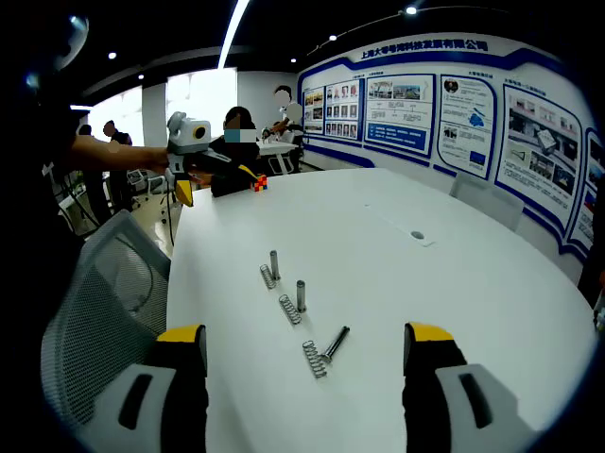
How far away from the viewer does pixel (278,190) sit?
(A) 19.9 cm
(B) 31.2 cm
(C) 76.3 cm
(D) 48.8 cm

C

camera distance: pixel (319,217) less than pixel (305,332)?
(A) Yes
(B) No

B

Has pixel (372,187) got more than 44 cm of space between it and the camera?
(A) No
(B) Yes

B

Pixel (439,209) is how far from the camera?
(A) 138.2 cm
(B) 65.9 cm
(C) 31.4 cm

B

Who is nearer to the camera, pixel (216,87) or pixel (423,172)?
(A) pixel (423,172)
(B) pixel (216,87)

A

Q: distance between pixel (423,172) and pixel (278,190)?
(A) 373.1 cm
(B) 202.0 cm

B

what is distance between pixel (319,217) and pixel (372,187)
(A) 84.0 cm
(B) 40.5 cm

B

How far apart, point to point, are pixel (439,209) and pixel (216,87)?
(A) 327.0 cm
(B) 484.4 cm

B

